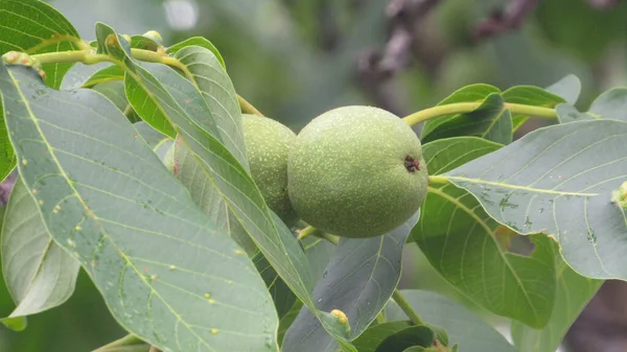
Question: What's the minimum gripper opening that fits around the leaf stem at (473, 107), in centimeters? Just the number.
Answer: 0.3

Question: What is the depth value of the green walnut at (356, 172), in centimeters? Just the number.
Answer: 40.9

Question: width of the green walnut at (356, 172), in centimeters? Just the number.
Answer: 4.3

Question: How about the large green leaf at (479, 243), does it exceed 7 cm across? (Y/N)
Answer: N.

